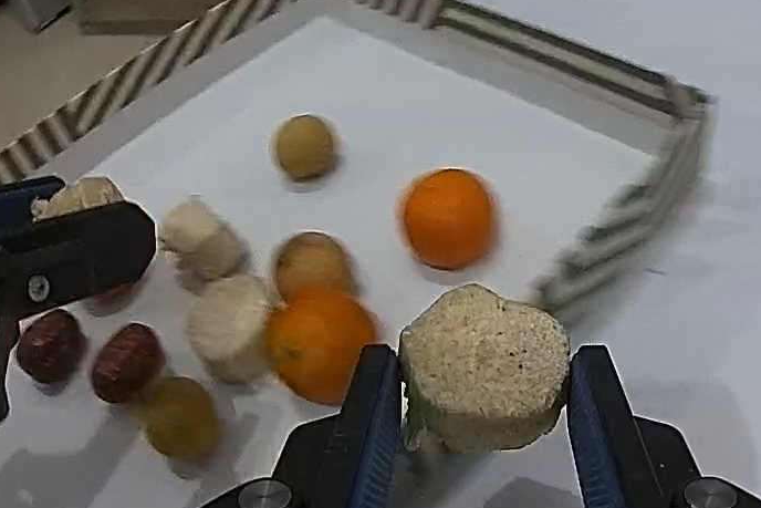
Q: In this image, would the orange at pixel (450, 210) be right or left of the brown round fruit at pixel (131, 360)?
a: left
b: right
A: b
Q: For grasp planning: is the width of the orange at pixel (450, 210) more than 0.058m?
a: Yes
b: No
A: b
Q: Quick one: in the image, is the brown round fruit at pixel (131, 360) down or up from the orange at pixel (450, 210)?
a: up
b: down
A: b
